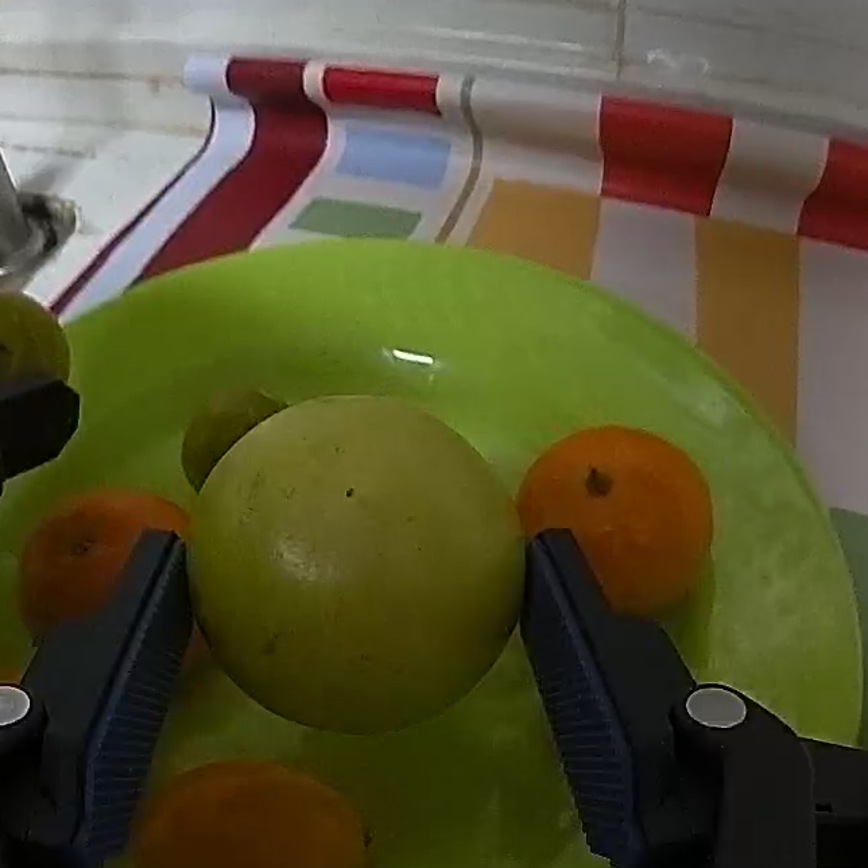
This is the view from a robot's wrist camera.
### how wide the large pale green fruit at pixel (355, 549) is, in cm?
About 4.4 cm.

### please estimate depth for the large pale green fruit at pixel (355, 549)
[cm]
About 9.8 cm.

